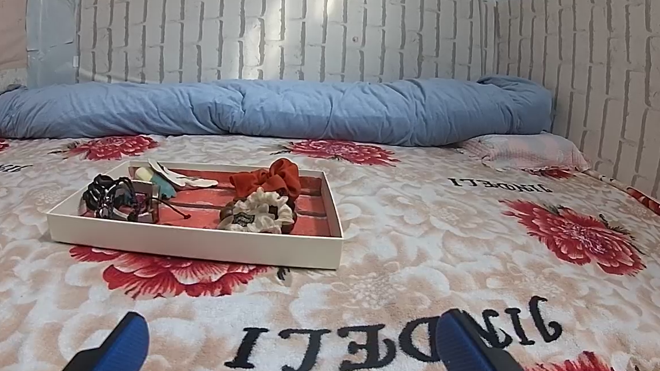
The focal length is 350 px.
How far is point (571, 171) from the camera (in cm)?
79.9
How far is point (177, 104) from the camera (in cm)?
92.3
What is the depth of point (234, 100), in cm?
94.4
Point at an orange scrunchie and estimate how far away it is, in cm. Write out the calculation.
Pixel: (281, 178)
Edge pixels: (230, 179), (299, 179)
Apparent size = 299 - 230 = 69 px
Physical size ≈ 9.9 cm
Depth = focal length · physical size / apparent size = 350 · 9.9 / 69 = 50.2 cm
